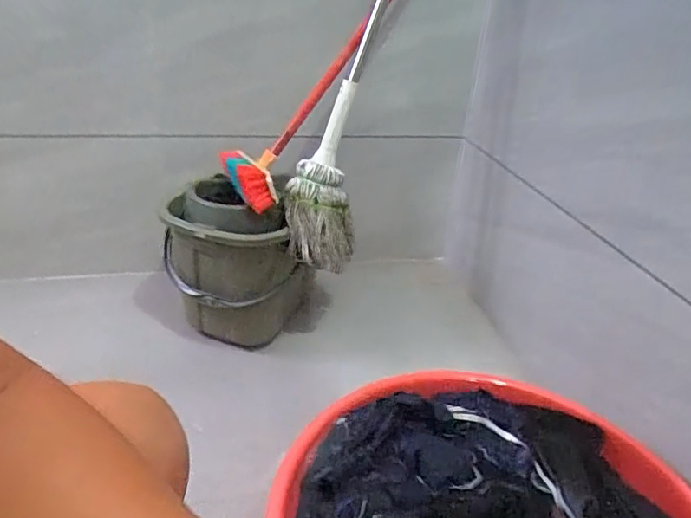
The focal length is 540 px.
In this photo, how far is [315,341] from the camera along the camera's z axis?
53.07 inches

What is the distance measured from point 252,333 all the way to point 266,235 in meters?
0.259

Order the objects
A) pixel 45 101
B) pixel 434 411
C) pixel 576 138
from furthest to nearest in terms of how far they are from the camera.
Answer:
1. pixel 45 101
2. pixel 576 138
3. pixel 434 411

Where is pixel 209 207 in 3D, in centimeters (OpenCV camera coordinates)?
(-26.6, -10.1, 106.1)

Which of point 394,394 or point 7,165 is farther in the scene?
point 7,165

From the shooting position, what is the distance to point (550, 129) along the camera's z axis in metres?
1.090

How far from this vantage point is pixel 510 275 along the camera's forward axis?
51.79 inches

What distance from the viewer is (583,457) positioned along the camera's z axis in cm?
78.4

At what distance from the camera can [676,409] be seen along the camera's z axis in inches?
31.95

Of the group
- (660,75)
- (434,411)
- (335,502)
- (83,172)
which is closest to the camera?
(335,502)

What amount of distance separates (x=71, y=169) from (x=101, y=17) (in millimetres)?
413

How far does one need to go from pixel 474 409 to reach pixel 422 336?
56.5cm

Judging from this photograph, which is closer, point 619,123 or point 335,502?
point 335,502

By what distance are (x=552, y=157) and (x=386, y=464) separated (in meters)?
0.735

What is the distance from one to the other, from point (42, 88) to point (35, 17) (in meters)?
0.146

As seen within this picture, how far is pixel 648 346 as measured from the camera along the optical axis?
90.1 cm

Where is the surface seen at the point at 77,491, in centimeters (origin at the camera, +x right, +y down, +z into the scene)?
(-13.2, 11.5, 26.7)

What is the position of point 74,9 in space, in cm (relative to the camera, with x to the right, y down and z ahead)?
(-56.1, -51.7, 112.0)

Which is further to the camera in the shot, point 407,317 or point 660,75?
point 407,317

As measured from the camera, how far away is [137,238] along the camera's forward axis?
4.585ft

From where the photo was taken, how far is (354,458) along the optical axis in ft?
2.502

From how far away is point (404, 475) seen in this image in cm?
73.6

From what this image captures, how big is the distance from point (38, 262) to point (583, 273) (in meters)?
1.324
